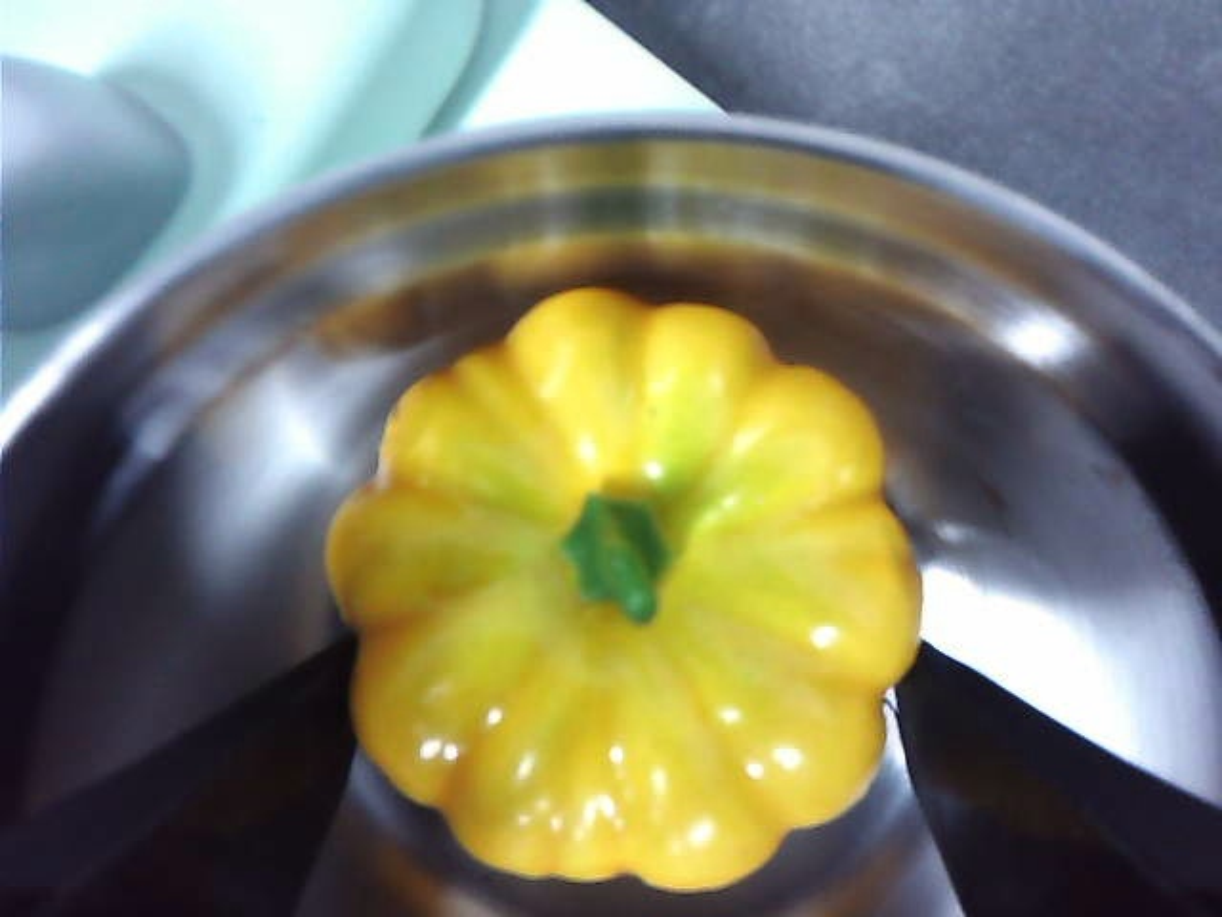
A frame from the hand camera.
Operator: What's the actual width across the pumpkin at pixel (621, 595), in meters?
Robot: Around 0.067 meters.
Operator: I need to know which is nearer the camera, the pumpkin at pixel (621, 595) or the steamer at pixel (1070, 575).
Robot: The pumpkin.
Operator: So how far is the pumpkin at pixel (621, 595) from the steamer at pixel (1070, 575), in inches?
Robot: Around 3.7 inches.
